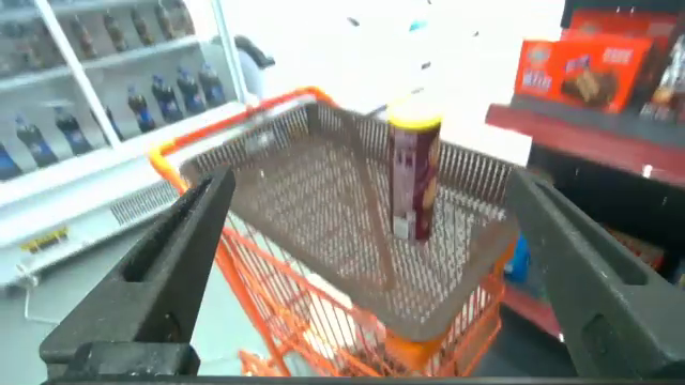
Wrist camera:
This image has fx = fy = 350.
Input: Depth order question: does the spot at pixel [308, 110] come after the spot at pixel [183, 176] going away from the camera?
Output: Yes
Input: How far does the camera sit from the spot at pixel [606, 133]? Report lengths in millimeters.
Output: Its depth is about 518 mm.
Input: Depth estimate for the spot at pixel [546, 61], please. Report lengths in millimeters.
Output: 583 mm, roughly.
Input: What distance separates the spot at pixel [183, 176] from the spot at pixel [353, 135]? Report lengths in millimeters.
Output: approx 339 mm
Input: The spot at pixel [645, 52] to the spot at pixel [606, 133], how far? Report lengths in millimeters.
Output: Looks like 122 mm.
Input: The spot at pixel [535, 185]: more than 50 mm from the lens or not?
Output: Yes
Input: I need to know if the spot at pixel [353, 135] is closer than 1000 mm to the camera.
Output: Yes
